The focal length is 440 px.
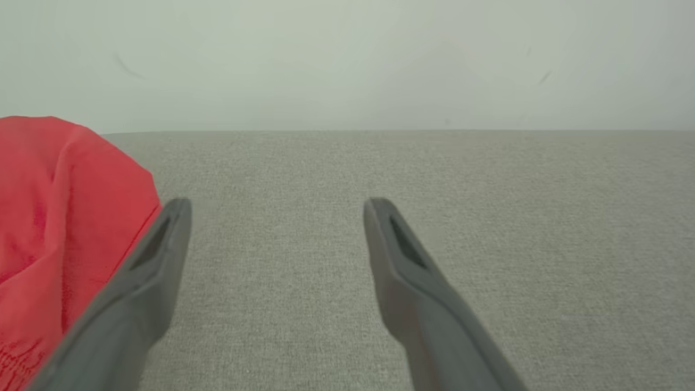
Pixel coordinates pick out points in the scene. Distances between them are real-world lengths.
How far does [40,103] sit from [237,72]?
0.947 feet

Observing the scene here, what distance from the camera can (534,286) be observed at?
0.285 metres

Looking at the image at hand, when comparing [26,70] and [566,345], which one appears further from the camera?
[26,70]

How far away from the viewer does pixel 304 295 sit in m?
0.264

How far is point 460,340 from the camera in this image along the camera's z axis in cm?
7.3

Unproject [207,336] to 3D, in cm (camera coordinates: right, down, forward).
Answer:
(-7.8, 7.9, 23.8)

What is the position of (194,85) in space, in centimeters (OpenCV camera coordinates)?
(-20.6, -14.8, 55.7)

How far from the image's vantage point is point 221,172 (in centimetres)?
36.3

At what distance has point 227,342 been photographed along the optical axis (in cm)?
23.7

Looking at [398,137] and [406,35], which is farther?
[406,35]

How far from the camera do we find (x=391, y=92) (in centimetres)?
59.6

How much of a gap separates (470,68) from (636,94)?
0.763ft

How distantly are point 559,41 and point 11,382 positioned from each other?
25.23 inches

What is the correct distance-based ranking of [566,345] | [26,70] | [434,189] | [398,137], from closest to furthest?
[566,345] < [434,189] < [398,137] < [26,70]

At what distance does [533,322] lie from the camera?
10.41 inches

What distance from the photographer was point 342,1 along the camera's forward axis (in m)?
0.519

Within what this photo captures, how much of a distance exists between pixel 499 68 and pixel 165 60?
435 millimetres

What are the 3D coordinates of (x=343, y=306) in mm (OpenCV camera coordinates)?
(-3, 64, 260)

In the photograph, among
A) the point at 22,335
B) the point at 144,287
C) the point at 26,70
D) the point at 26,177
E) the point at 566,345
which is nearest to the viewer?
the point at 144,287

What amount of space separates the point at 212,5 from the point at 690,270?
0.507 meters

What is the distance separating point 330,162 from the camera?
1.272ft

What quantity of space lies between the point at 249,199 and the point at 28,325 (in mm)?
192

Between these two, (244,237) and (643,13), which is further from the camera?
(643,13)
